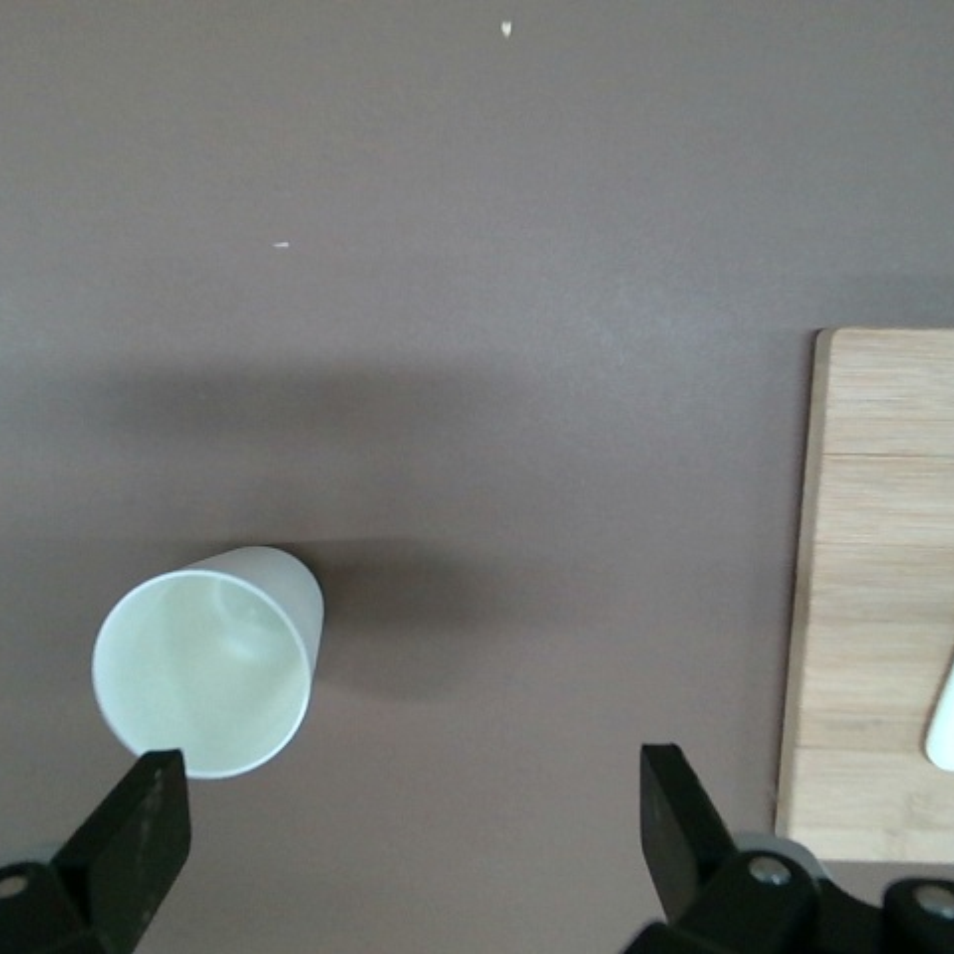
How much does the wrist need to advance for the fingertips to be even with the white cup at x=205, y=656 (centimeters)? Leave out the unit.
15.7
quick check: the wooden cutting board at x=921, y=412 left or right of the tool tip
right
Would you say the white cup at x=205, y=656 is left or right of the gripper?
left
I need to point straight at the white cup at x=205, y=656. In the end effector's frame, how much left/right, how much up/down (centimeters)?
left 9.6, down 3.3
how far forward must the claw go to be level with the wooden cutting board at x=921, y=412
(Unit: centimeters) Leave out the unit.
15.6
